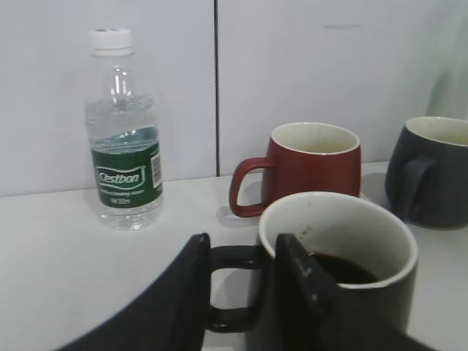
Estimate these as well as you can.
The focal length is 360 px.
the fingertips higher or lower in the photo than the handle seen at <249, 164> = lower
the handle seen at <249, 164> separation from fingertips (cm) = 20
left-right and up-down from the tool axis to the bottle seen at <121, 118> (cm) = 10 to the left, 0 up
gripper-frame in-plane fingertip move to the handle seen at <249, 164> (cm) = 1 to the right, 4 down
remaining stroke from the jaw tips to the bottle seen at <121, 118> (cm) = 20
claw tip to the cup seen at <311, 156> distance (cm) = 18
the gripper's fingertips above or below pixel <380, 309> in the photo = above
